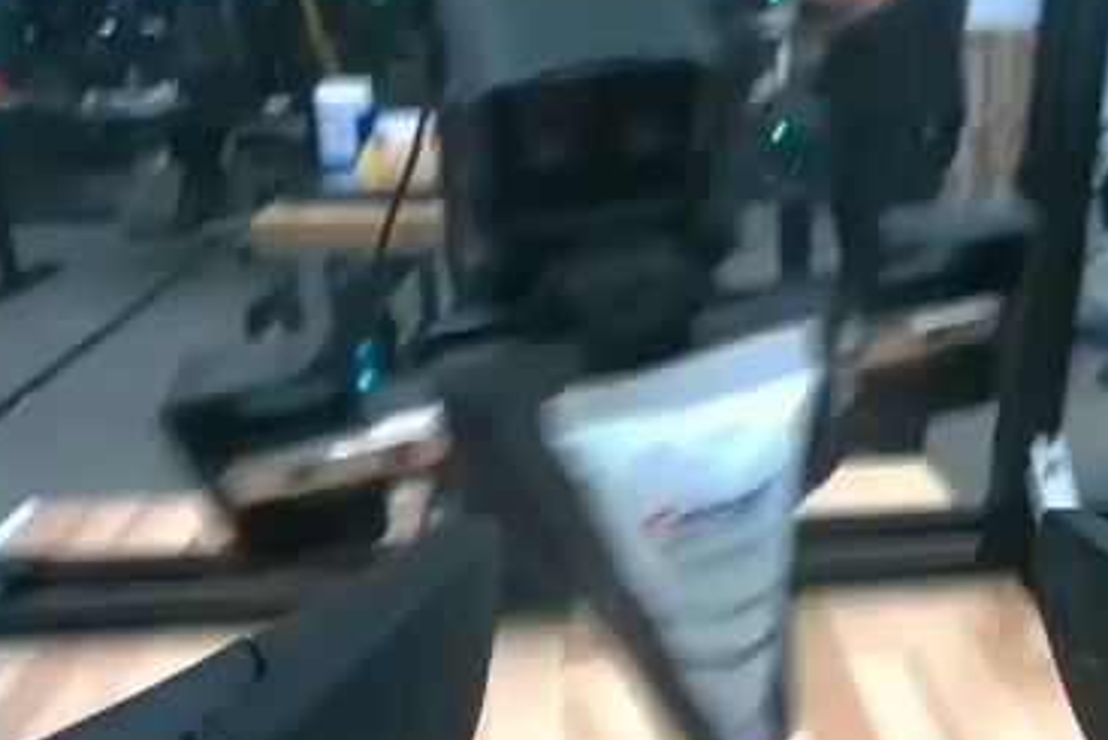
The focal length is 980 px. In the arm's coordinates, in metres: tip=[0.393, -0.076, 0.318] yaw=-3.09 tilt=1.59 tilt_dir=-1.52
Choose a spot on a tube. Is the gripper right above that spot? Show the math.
Tube: at (710, 539)
Spot straight below the gripper: below the image
Offset right in the image ~ -0.008 m
Offset up in the image ~ 0.023 m
Image right, in the arm's axes = (cos(yaw), sin(yaw)) = (cos(-3.09), sin(-3.09)) = (-0.999, -0.052)
Image up, in the arm's axes = (-sin(yaw), cos(yaw)) = (0.052, -0.999)
Move = offset right * image right + offset up * image up = -0.008 * (-0.999, -0.052) + 0.023 * (0.052, -0.999) = (0.009, -0.023) m
New position = tip + move = (0.393, -0.076) + (0.009, -0.023) = (0.402, -0.099) m
Distance to move = sqrt(0.009**2 + (-0.023)**2) = 0.025 m
Lined up (within 0.02 m)? 0.025 >= 0.02, so no
